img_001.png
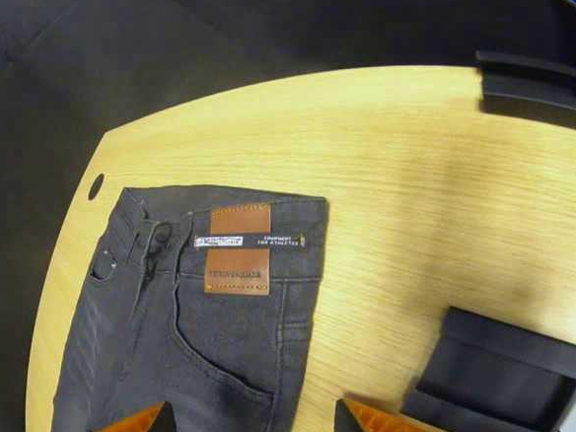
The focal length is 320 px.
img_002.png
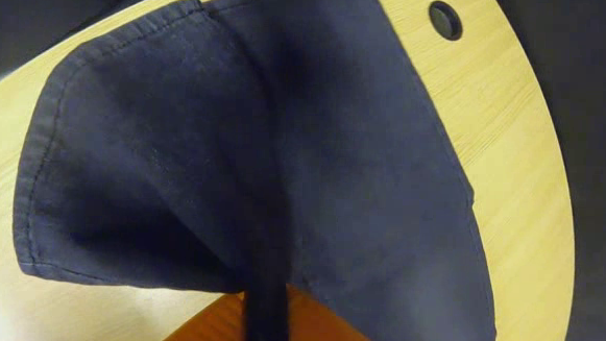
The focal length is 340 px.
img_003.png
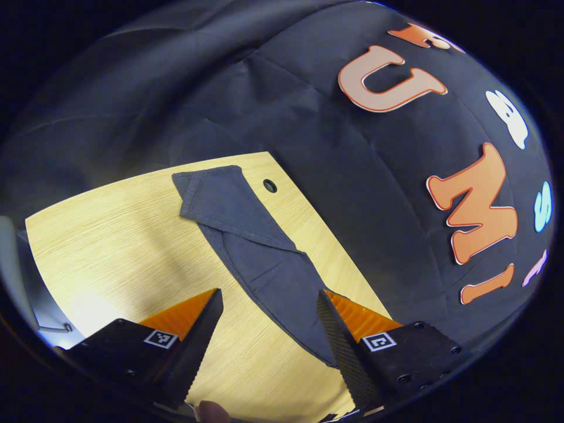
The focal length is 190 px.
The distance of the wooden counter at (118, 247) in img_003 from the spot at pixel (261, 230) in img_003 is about 0.324 m.
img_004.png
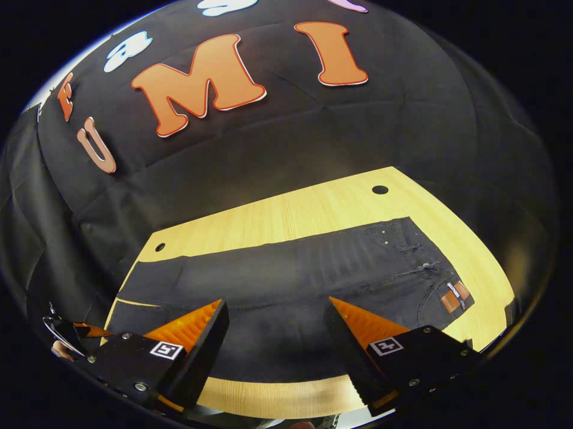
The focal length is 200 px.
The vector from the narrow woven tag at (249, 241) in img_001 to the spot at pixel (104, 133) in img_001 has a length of 0.580 m.
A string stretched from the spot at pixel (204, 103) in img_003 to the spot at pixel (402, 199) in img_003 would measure 0.824 m.
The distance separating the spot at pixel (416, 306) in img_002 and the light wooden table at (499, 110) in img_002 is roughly 0.309 m.
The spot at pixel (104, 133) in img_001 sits 0.594 m from the camera.
